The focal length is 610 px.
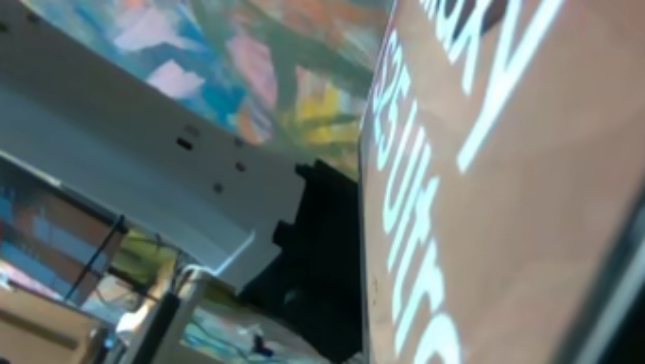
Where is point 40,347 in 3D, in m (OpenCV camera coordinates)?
(-1.761, 1.056, 4.143)

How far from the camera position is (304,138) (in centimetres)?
133.9

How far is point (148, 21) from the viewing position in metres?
1.214

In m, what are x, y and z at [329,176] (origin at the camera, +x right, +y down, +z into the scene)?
(0.005, -0.003, 0.350)

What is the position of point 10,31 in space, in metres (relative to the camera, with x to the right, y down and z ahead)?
(-0.135, -0.066, 0.291)

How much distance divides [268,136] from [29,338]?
11.358ft

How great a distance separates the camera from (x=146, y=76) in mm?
1364

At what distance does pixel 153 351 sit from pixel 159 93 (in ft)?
4.292

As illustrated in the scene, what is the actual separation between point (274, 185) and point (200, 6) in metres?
0.878

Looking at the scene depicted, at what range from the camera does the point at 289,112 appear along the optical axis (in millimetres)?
1282

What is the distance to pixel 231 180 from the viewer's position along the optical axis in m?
0.315

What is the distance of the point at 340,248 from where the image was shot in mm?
334

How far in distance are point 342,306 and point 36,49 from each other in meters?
0.191

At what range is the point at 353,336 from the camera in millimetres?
340

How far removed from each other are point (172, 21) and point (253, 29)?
170mm

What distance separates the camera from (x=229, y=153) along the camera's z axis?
1.055 ft

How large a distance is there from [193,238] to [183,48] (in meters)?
0.988

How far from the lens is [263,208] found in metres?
0.318
